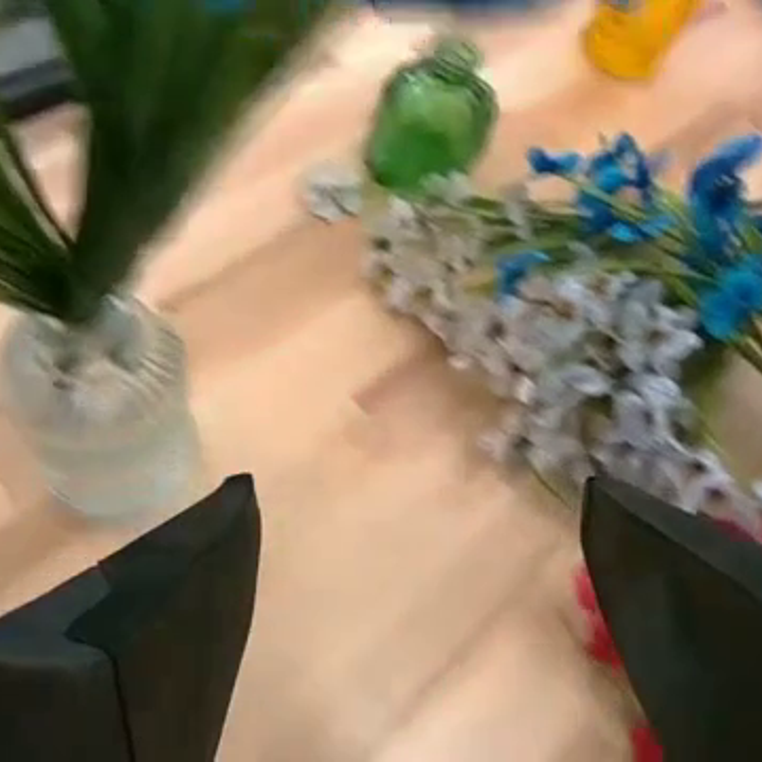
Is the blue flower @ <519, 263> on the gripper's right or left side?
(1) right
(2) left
1
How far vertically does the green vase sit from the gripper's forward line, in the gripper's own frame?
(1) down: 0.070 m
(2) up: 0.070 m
2
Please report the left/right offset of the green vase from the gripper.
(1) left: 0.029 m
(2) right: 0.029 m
2
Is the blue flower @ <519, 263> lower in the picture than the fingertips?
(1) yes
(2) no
2
